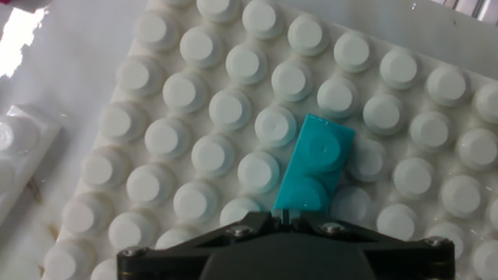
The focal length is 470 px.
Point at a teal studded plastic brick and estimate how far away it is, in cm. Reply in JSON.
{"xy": [325, 137], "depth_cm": 27.1}
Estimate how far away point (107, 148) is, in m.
0.313
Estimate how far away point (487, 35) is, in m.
0.345
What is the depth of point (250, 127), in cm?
31.7
